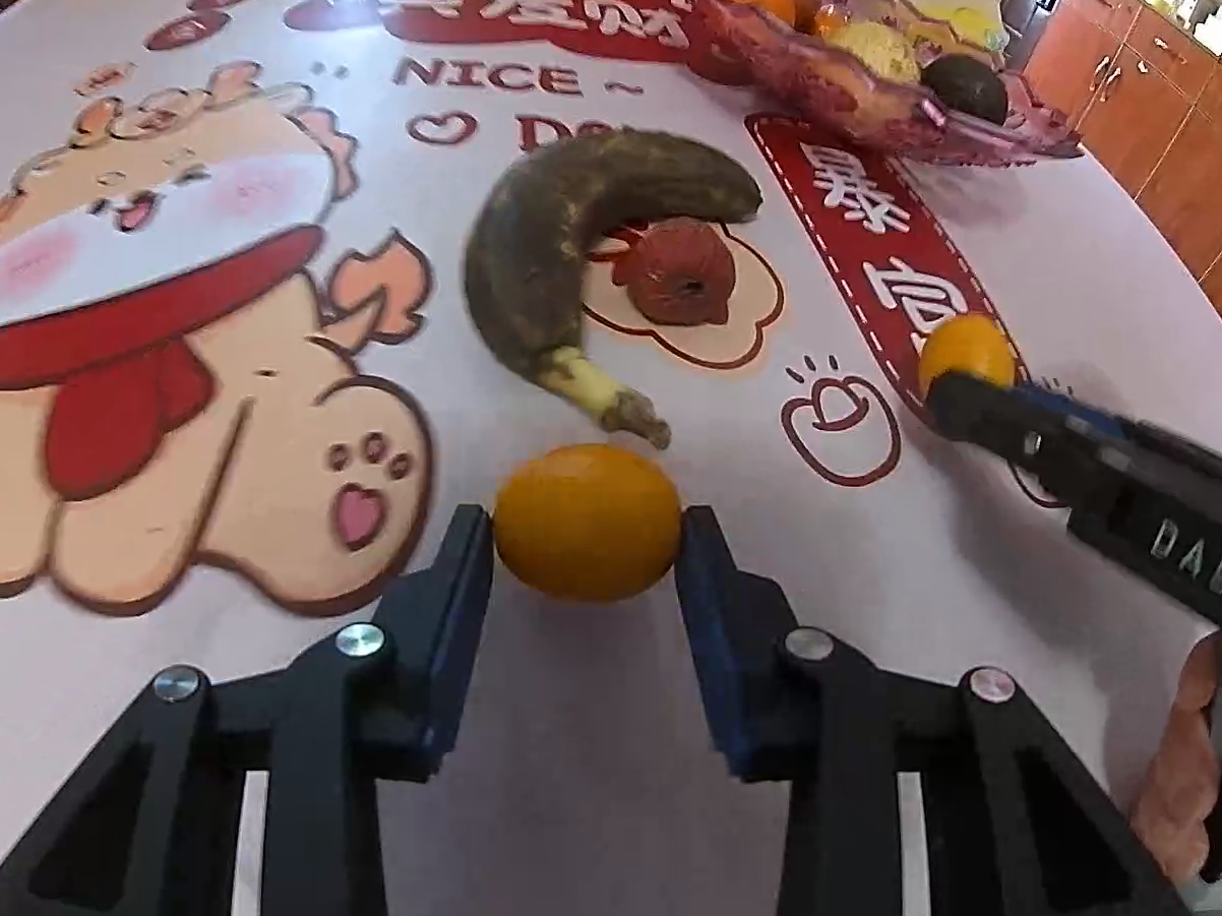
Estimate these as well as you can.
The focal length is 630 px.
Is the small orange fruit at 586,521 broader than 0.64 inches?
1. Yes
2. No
1.
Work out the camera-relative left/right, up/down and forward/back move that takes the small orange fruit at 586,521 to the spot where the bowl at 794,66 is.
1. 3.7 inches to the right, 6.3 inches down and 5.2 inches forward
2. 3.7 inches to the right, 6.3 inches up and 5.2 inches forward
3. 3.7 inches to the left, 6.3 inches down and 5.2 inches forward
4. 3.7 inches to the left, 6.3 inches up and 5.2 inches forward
2.
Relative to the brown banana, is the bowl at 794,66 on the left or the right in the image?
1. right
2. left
1.
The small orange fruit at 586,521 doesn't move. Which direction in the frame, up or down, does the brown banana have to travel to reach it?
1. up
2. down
2.
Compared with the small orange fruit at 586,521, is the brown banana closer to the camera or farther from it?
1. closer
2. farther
2.
